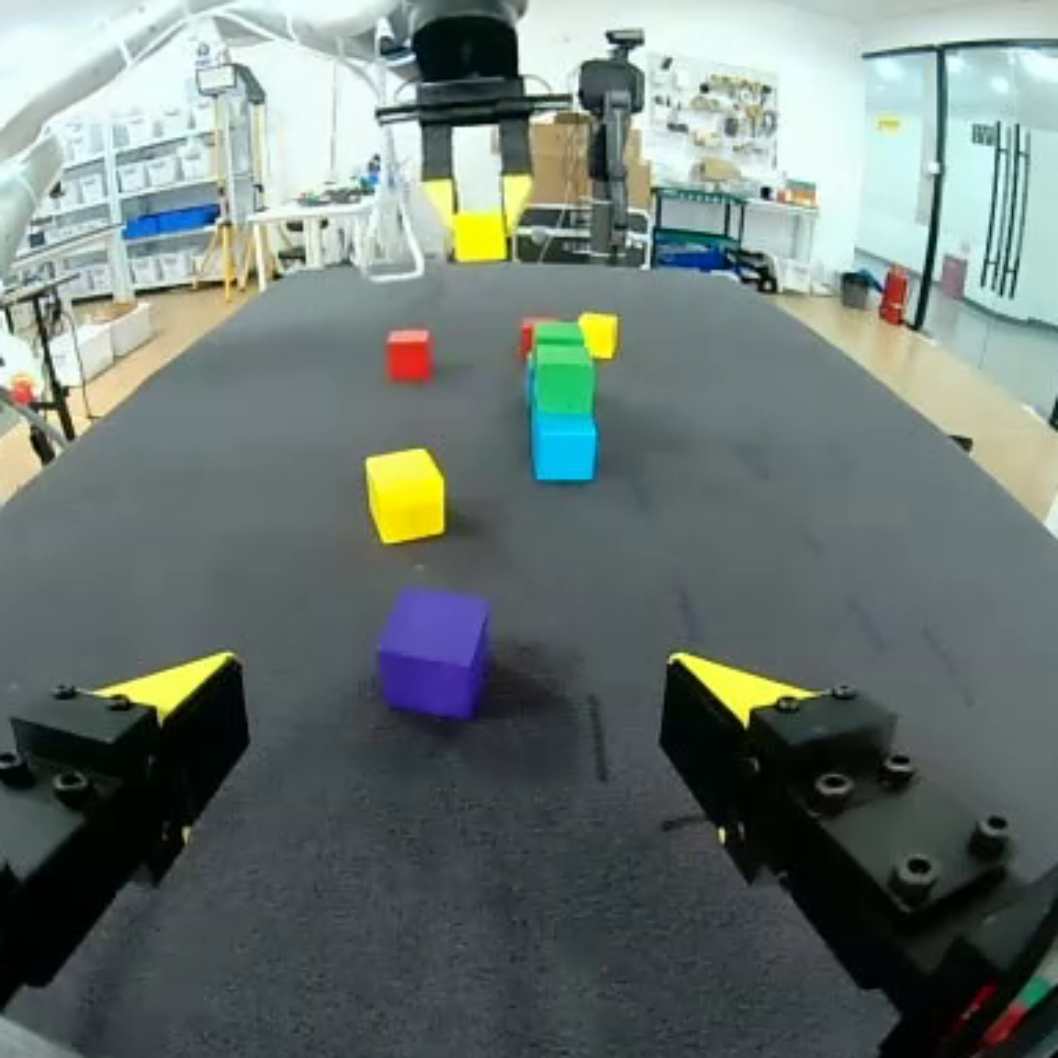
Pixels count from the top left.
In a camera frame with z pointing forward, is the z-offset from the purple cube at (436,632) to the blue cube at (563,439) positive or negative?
positive

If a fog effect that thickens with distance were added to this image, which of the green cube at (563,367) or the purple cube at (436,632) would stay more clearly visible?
the purple cube

